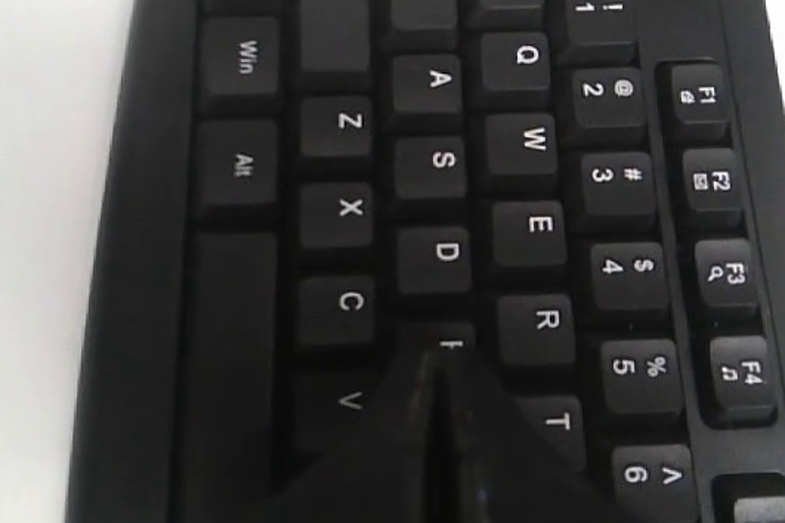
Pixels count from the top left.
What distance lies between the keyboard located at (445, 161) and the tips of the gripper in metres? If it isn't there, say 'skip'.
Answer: About 0.057 m from the keyboard located at (445, 161).
